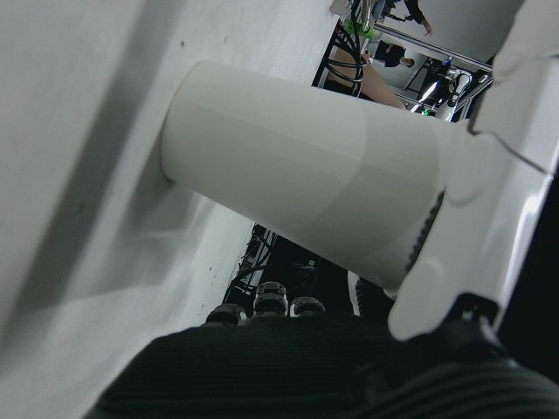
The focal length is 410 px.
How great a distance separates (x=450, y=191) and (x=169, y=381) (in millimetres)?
67

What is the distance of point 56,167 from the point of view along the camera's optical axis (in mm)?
106

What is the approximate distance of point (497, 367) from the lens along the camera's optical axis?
6.4 centimetres

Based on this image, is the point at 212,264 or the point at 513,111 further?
the point at 212,264

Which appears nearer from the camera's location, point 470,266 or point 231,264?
point 470,266

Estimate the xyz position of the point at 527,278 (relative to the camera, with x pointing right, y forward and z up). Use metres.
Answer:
(0.058, 0.095, -0.016)

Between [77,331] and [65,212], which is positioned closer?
[65,212]

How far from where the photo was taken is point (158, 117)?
148 mm

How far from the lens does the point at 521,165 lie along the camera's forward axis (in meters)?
0.07

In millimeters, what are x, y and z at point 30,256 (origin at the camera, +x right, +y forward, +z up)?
(-68, 110, -12)

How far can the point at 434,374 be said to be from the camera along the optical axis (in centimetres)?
6.6

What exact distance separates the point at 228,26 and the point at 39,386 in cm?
16.0

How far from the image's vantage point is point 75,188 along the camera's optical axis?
0.12 metres

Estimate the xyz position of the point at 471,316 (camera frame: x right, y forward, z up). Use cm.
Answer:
(3.5, 7.4, -1.9)

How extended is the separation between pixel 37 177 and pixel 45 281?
0.123 ft

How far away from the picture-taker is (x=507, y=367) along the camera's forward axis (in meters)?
0.06

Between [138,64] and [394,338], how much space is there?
10.5cm

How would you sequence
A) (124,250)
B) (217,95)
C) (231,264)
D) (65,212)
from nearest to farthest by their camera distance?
(65,212) → (217,95) → (124,250) → (231,264)

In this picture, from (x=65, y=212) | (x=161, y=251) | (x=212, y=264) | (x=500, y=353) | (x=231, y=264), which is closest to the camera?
(x=500, y=353)

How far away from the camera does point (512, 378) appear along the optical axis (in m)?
0.06

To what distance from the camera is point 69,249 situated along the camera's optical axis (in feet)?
0.42

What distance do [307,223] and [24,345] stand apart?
0.314 feet

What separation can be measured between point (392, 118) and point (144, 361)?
98 mm
